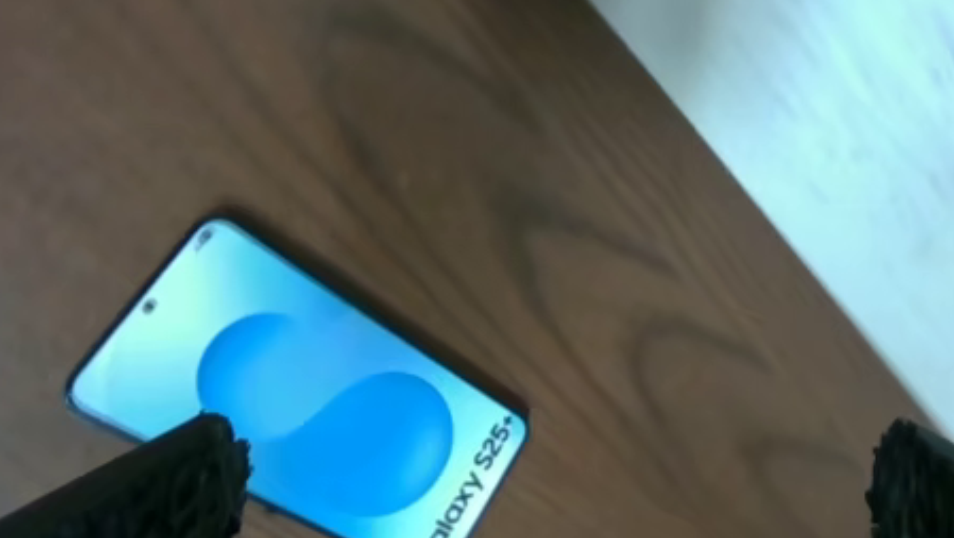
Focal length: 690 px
Operator: Which way is the phone at pixel 351,422 from the gripper, left or right?
Robot: left
Operator: Along the gripper's pointing direction, how far is the fingertip plane from the phone at pixel 351,422 in m? Just the number.
Robot: 0.124
